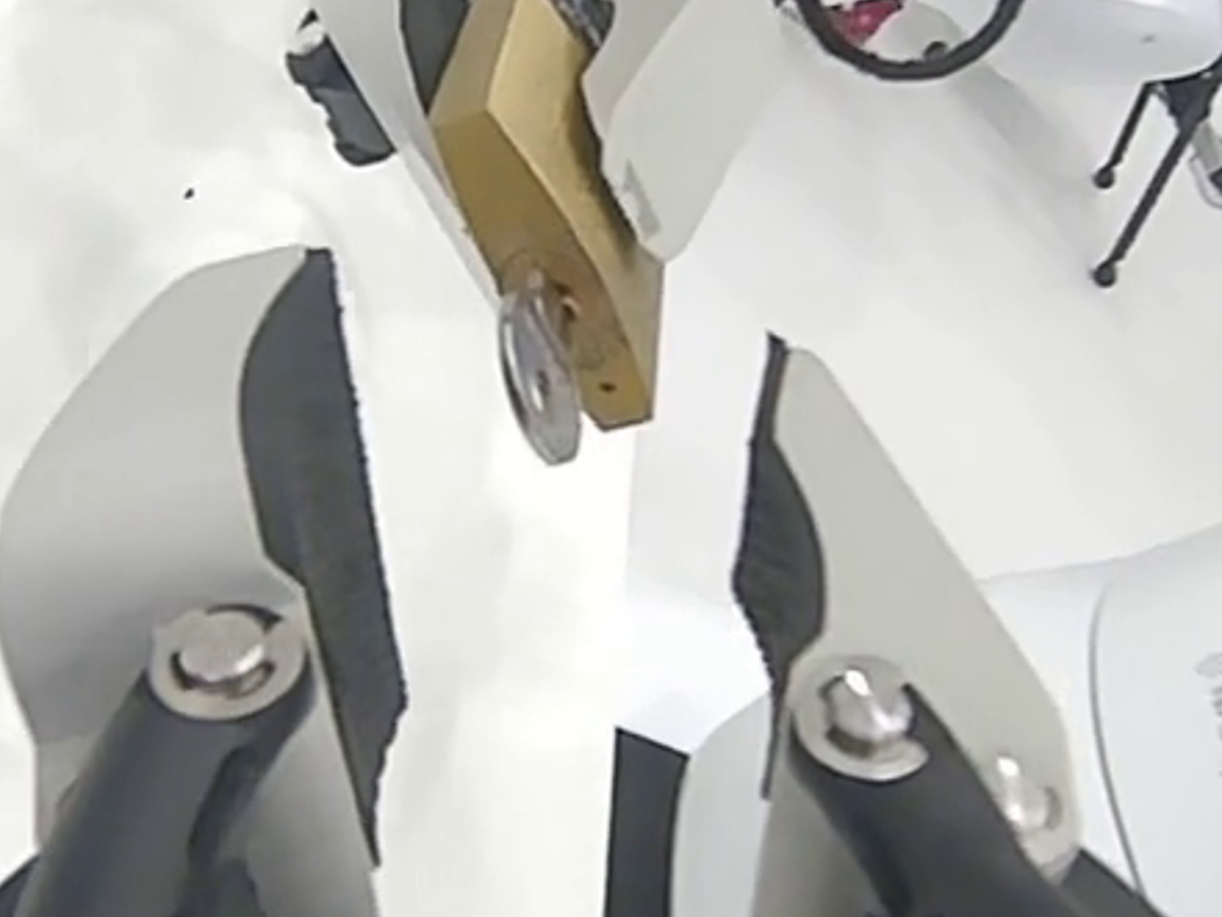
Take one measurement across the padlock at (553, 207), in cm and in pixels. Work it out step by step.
Real size ≈ 1.7 cm
Opposite edges: (466, 236), (609, 190)
Size in the image = sqrt((609 - 466)^2 + (236 - 190)^2) = 150 px
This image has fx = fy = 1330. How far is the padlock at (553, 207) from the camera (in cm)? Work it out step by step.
Distance from the camera = focal length * real size / size in the image = 1330 * 1.7 / 150 = 15.1 cm
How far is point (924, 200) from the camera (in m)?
2.665
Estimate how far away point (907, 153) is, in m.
2.709
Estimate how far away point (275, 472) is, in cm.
10.4
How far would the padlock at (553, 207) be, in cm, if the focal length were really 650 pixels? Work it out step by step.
Distance from the camera = focal length * real size / size in the image = 650 * 1.7 / 150 = 7.4 cm
